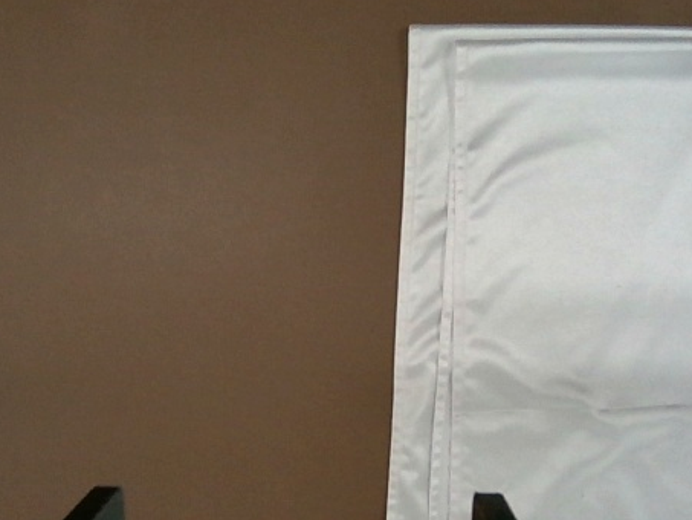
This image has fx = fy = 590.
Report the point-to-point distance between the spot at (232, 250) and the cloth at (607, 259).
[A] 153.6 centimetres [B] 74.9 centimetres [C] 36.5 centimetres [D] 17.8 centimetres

C

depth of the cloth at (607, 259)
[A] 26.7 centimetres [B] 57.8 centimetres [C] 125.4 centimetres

B

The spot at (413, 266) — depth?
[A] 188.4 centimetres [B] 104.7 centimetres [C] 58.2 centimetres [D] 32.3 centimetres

C

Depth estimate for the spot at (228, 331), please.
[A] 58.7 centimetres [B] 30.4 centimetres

A

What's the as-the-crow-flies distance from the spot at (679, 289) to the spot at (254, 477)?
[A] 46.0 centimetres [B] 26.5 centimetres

A

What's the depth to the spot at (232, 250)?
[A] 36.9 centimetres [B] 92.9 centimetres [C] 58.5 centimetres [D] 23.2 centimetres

C

